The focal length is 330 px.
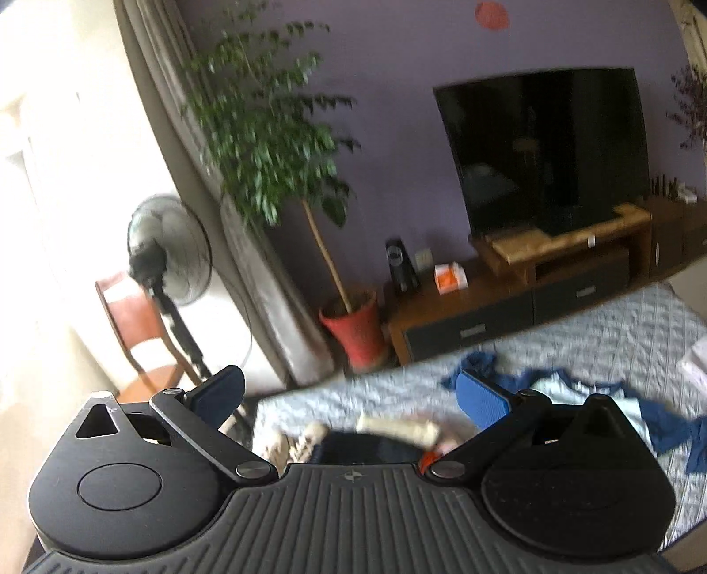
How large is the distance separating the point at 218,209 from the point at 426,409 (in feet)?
3.431

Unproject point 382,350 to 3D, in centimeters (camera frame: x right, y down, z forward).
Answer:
(12.5, 22.2, 139.0)

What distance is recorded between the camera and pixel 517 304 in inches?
47.60

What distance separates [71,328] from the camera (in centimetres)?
163.9

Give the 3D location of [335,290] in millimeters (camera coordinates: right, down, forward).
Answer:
(-80, -37, 1574)

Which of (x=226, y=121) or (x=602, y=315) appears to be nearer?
(x=602, y=315)

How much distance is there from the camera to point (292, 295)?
4.513 feet

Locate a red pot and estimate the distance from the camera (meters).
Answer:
(354, 327), 1.283 meters

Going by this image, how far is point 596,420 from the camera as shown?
0.073 metres

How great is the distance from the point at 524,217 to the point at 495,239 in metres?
0.167

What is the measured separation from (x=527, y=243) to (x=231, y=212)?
1.171m

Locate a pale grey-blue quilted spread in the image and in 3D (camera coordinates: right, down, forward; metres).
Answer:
[619,336], at (0.677, 0.097, 0.633)

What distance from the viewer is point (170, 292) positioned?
108.8 centimetres

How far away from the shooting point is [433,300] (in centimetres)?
134.1

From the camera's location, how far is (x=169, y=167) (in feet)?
3.246

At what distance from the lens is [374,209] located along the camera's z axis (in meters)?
1.495

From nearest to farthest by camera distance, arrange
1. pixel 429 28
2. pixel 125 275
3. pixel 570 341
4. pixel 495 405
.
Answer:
pixel 495 405 < pixel 570 341 < pixel 429 28 < pixel 125 275

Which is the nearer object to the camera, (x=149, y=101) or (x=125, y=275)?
(x=149, y=101)

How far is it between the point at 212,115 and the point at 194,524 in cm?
118.6
